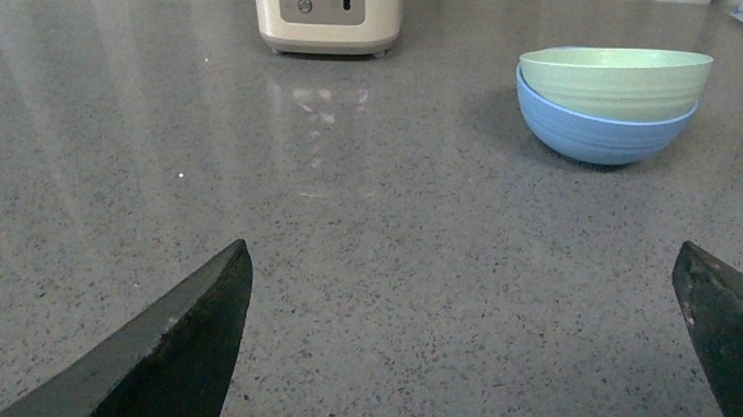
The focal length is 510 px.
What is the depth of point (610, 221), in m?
0.339
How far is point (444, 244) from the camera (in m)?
0.315
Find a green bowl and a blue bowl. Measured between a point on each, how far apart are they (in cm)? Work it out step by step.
Green bowl: pixel (611, 83), depth ≈ 34.0 cm
Blue bowl: pixel (590, 138), depth ≈ 35.7 cm
Offset across the image ≈ 3.7 cm
Depth offset = 35.7 - 34.0 = 1.7 cm
Straight-line distance = √(offset across the image² + depth offset²) = √(3.7² + 1.7²) = 4.1 cm
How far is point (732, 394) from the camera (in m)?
0.085
